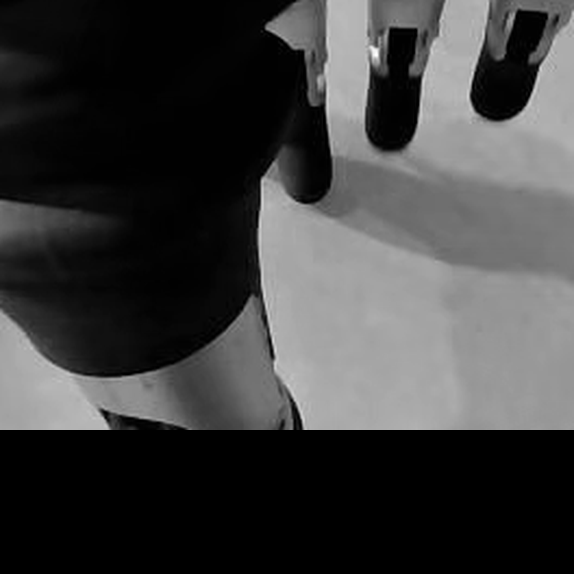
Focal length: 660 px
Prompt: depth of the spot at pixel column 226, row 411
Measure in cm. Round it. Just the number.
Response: 7

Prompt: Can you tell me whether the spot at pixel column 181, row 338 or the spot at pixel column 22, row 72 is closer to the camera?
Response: spot at pixel column 22, row 72

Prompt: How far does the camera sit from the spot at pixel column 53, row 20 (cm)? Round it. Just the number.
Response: 4

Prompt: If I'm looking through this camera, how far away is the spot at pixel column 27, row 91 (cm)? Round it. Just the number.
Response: 5

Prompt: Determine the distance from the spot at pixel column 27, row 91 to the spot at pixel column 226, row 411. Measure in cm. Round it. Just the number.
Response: 4

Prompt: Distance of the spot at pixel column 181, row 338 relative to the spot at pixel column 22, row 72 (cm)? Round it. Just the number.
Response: 3

